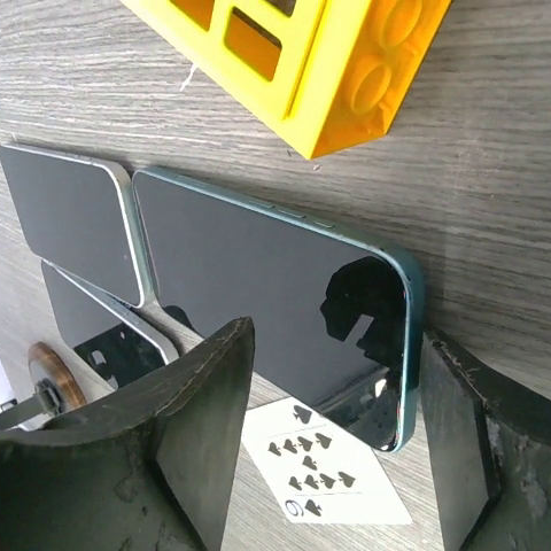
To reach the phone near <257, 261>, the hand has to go left.
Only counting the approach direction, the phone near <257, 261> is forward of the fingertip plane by 32 millimetres.
